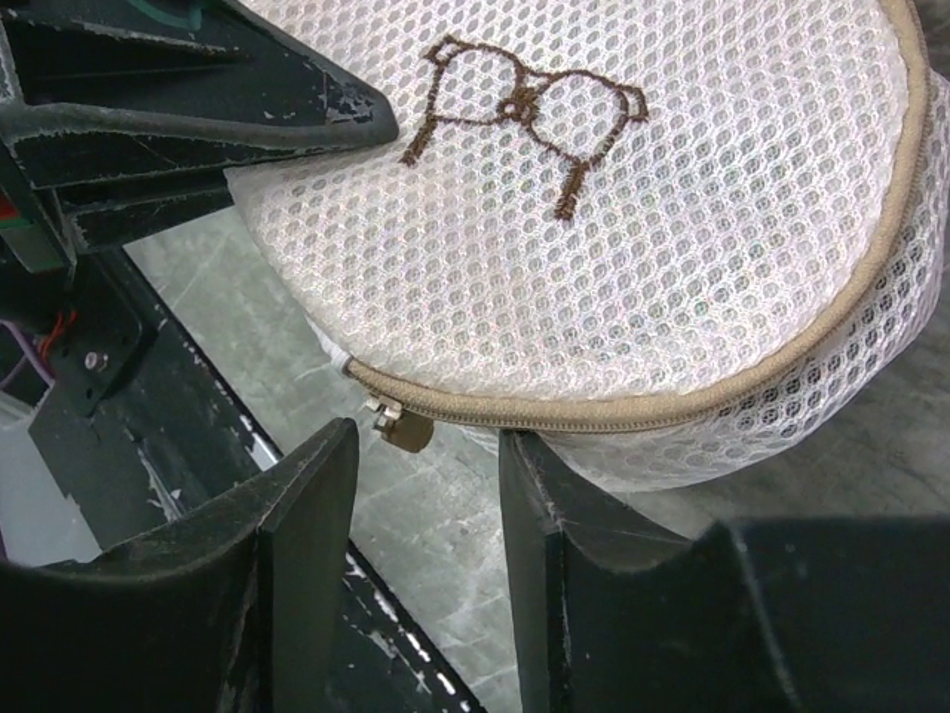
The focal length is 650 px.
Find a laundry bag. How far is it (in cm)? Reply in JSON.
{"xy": [622, 266], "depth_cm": 13.4}
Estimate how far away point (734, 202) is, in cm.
13.2
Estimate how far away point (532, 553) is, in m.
0.084
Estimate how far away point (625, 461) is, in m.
0.138
